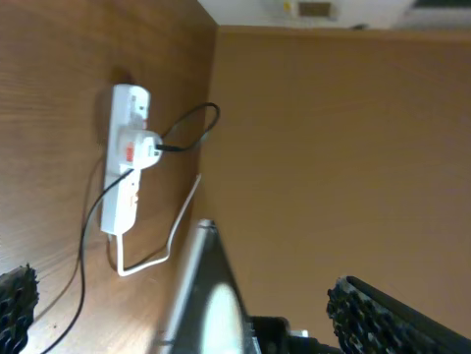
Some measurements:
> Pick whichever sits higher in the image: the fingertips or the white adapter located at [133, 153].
The white adapter located at [133, 153].
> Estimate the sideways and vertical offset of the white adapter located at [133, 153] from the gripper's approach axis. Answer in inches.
Left 2.7 in and down 3.0 in.
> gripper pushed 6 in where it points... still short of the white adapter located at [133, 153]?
Yes.
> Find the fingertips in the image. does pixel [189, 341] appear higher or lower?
Lower.
